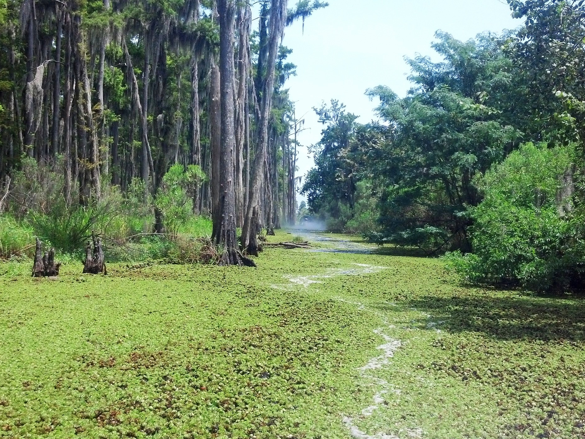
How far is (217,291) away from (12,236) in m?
4.08

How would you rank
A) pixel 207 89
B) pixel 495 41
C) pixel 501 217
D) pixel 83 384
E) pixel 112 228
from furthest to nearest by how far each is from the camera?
1. pixel 207 89
2. pixel 112 228
3. pixel 501 217
4. pixel 495 41
5. pixel 83 384

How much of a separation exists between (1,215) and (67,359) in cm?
838

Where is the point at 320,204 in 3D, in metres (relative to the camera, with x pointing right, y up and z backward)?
(2.72, 1.47, -53.00)

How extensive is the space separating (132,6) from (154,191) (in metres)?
6.75

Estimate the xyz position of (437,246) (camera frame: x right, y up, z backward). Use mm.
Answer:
(4801, -901, -18041)

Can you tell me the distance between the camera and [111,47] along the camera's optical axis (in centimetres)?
2103

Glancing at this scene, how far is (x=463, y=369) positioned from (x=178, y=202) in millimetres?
11486

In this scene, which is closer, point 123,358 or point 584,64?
point 123,358

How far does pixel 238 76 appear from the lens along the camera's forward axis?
18.6 metres

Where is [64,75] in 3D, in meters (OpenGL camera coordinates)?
(-9.44, 5.98, -22.81)

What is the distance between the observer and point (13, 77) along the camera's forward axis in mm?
18890

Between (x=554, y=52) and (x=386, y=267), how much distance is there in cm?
711

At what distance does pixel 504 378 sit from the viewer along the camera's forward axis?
3938mm

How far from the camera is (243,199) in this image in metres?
18.0

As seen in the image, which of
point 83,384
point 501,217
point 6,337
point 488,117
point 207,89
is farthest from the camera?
point 207,89

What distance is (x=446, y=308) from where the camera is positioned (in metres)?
6.95

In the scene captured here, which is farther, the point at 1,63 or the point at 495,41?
the point at 1,63

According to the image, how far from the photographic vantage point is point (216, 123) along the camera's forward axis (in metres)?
13.0

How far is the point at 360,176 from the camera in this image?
961 inches

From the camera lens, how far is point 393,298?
772cm

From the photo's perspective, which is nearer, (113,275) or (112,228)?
(113,275)

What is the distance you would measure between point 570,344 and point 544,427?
2.25 metres
